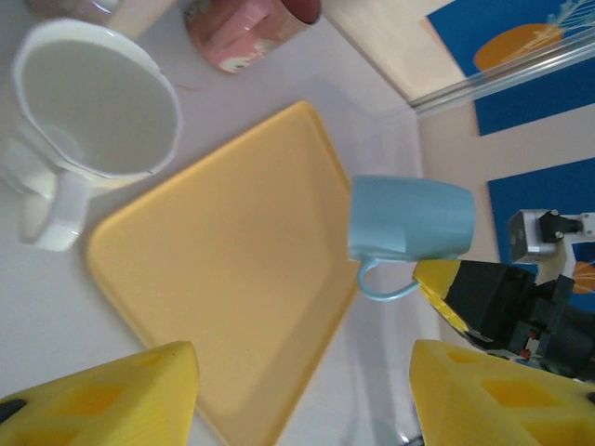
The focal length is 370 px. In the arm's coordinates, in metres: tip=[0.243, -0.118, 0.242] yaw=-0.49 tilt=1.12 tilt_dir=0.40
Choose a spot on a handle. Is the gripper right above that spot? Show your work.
Handle: at (54, 218)
Where the gripper would land: (20, 354)
Offset right in the picture ≈ -0.026 m (as if seen from straight overhead; perspective puts the point's pixel right of the landing spot)
Offset up in the picture ≈ 0.060 m
Picture right, in the arm's axes = (cos(yaw), sin(yaw)) = (cos(-0.49), sin(-0.49)) = (0.882, -0.471)
Picture up, in the arm's axes = (-sin(yaw), cos(yaw)) = (0.471, 0.882)
Move = offset right * picture right + offset up * picture up = -0.026 * (0.882, -0.471) + 0.060 * (0.471, 0.882) = (0.005, 0.065) m
Goal = tip + move = (0.243, -0.118) + (0.005, 0.065) = (0.248, -0.053) m
Length of the move = sqrt(0.005^2 + 0.065^2) = 0.065 m
Lined up (within 0.02 m)? 0.065 >= 0.02, so no
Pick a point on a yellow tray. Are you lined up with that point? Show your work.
Yellow tray: at (226, 260)
Where the gripper would land: (20, 354)
Offset right in the picture ≈ 0.157 m
Offset up in the picture ≈ 0.086 m
Picture right, in the arm's axes = (cos(yaw), sin(yaw)) = (cos(-0.49), sin(-0.49)) = (0.882, -0.471)
Picture up, in the arm's axes = (-sin(yaw), cos(yaw)) = (0.471, 0.882)
Move = offset right * picture right + offset up * picture up = 0.157 * (0.882, -0.471) + 0.086 * (0.471, 0.882) = (0.179, 0.002) m
Goal = tip + move = (0.243, -0.118) + (0.179, 0.002) = (0.422, -0.116) m
Length of the move = sqrt(0.179^2 + 0.002^2) = 0.179 m
Lined up (within 0.02 m)? 0.179 >= 0.02, so no
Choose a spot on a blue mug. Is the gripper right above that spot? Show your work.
Blue mug: at (403, 218)
Where the gripper would land: (20, 354)
Offset right in the picture ≈ 0.204 m
Offset up in the picture ≈ 0.104 m
Picture right, in the arm's axes = (cos(yaw), sin(yaw)) = (cos(-0.49), sin(-0.49)) = (0.882, -0.471)
Picture up, in the arm's axes = (-sin(yaw), cos(yaw)) = (0.471, 0.882)
Move = offset right * picture right + offset up * picture up = 0.204 * (0.882, -0.471) + 0.104 * (0.471, 0.882) = (0.229, -0.004) m
Goal = tip + move = (0.243, -0.118) + (0.229, -0.004) = (0.472, -0.122) m
Length of the move = sqrt(0.229^2 + (-0.004)^2) = 0.229 m
Lined up (within 0.02 m)? 0.229 >= 0.02, so no
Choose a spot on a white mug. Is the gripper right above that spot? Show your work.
White mug: at (91, 115)
Where the gripper would land: (20, 354)
Offset right in the picture ≈ -0.004 m
Offset up in the picture ≈ 0.150 m
Picture right, in the arm's axes = (cos(yaw), sin(yaw)) = (cos(-0.49), sin(-0.49)) = (0.882, -0.471)
Picture up, in the arm's axes = (-sin(yaw), cos(yaw)) = (0.471, 0.882)
Move = offset right * picture right + offset up * picture up = -0.004 * (0.882, -0.471) + 0.150 * (0.471, 0.882) = (0.067, 0.134) m
Goal = tip + move = (0.243, -0.118) + (0.067, 0.134) = (0.310, 0.016) m
Length of the move = sqrt(0.067^2 + 0.134^2) = 0.150 m
Lined up (within 0.02 m)? 0.150 >= 0.02, so no
